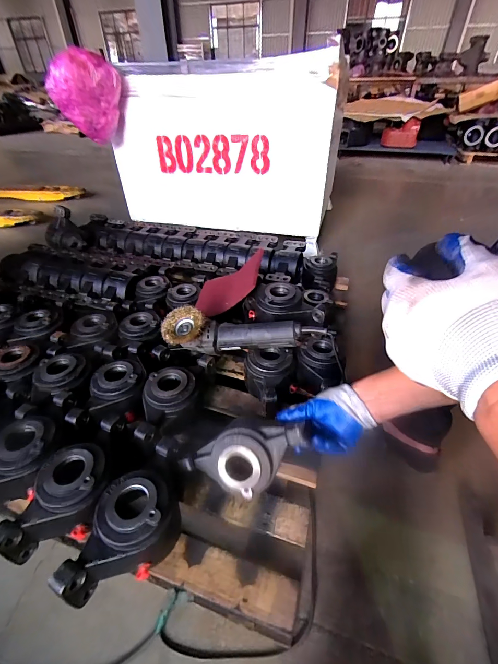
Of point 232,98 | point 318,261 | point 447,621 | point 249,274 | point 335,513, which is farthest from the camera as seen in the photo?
point 232,98

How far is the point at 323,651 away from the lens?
0.463 meters

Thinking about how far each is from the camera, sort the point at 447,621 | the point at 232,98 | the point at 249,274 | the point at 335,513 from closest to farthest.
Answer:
the point at 447,621 → the point at 335,513 → the point at 249,274 → the point at 232,98

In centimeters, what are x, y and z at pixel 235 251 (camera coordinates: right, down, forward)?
(-5.0, -28.8, 110.6)

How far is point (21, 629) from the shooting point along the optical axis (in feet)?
1.557

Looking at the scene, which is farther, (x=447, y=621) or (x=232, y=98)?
(x=232, y=98)

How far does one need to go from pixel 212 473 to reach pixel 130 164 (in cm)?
144.9

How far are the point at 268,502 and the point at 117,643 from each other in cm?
30.3

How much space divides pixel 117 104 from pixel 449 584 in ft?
5.866

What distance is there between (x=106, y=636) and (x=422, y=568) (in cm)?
53.3

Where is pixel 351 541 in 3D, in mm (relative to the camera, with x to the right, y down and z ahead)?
(191, 390, 574)

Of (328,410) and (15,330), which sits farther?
(15,330)

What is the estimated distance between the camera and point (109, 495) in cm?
45.4

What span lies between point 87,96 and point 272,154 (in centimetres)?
73.8

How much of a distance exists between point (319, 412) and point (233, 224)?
127.1 centimetres

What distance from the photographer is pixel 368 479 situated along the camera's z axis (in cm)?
68.9

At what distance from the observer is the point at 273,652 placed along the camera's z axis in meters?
0.462

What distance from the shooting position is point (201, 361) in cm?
67.8

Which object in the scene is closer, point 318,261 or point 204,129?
point 318,261

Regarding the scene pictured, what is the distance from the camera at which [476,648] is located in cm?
46.8

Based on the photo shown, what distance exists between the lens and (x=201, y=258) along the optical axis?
3.753 feet

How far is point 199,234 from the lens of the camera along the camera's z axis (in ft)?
3.994

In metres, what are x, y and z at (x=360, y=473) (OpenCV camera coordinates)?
(0.252, 0.319, 0.696)
